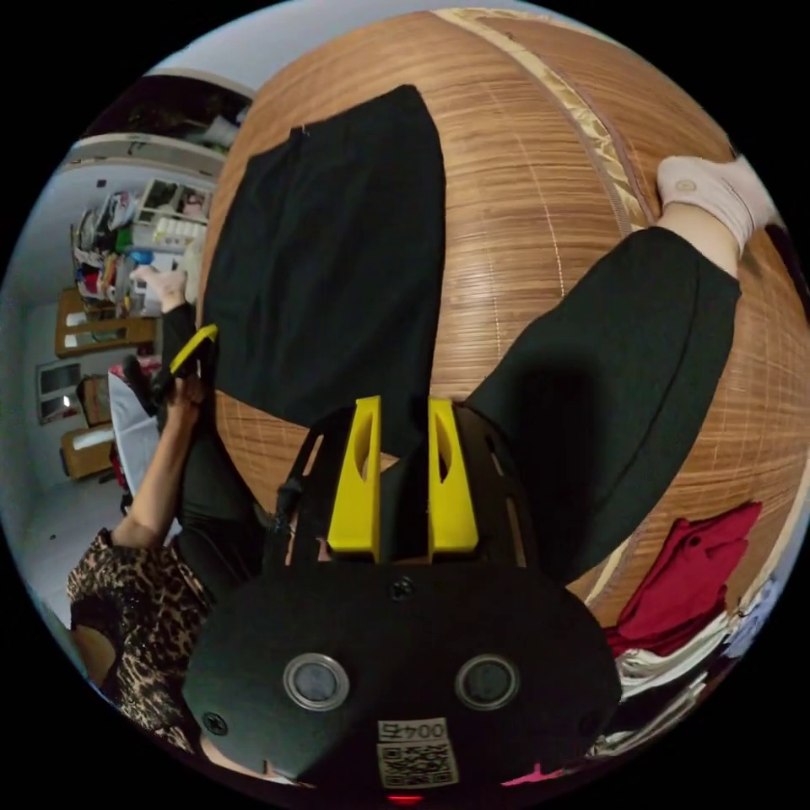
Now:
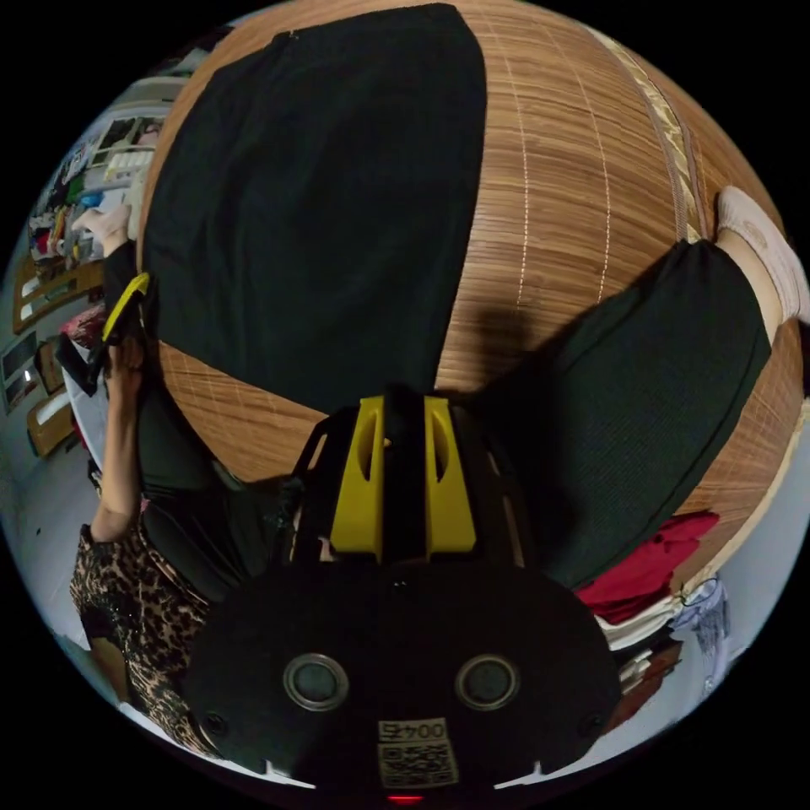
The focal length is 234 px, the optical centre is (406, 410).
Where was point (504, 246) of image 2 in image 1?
[479, 296]
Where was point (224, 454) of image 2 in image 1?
[264, 496]
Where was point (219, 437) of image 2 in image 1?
[262, 478]
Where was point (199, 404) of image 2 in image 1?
[247, 447]
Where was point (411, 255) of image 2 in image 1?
[414, 314]
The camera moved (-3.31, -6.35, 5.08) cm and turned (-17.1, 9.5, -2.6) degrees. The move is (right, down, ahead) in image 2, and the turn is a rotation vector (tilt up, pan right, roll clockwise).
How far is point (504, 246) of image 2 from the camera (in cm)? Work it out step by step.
Same point in image 1: (479, 296)
Lens distortion: too large to triangulate
Depth ≈ 18.1 cm
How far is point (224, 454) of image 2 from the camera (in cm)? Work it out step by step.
Same point in image 1: (264, 496)
Lens distortion: too large to triangulate
Depth ≈ 52.3 cm
